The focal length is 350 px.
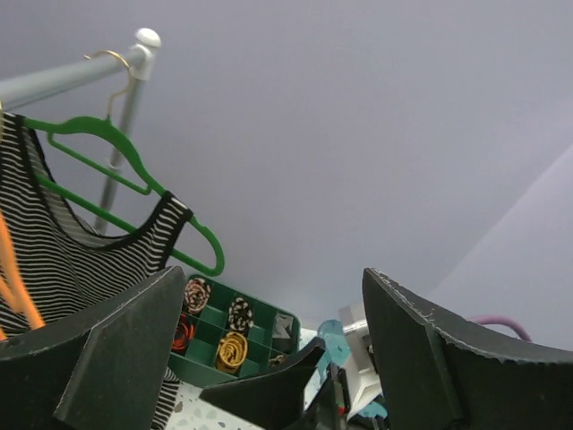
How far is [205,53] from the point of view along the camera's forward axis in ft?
1.88

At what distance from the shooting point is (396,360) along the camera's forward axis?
0.334ft

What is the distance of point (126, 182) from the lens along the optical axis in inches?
17.91

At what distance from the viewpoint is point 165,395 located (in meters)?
0.65

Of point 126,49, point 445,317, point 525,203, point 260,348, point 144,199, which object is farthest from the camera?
point 525,203

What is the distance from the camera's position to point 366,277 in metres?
0.14

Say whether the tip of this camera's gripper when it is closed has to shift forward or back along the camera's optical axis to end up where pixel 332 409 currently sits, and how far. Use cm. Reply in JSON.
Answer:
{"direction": "forward", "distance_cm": 9.8}

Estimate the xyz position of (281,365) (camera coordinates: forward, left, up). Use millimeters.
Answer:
(328, 10, -139)

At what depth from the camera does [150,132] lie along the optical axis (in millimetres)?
636

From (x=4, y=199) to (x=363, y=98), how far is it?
1.987 feet

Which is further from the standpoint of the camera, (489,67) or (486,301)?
(486,301)

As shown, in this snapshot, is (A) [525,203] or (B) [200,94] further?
(A) [525,203]

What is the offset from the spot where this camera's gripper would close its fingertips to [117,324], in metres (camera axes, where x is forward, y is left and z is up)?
(-0.059, 0.037, -0.003)

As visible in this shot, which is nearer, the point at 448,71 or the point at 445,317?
the point at 445,317

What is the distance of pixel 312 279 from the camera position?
93.5 cm

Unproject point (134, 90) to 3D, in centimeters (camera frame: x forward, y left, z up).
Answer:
(48.7, 22.1, 17.8)

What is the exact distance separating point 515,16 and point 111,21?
26.90 inches

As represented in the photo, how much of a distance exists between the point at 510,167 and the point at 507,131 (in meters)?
0.10

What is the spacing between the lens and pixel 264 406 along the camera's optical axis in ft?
1.05

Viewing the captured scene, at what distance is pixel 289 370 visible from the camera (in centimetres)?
31.4

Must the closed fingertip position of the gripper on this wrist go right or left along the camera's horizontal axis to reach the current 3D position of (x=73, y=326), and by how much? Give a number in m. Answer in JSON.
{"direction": "left", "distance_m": 0.044}

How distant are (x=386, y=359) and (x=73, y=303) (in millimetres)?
642

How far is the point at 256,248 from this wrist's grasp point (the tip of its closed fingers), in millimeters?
696

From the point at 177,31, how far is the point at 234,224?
39.4 centimetres

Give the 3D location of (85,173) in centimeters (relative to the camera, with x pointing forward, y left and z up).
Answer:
(64.5, 38.5, 8.3)

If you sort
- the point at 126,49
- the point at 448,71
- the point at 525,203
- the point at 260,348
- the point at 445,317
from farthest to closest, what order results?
the point at 525,203
the point at 260,348
the point at 448,71
the point at 126,49
the point at 445,317

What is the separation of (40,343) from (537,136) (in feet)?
3.14
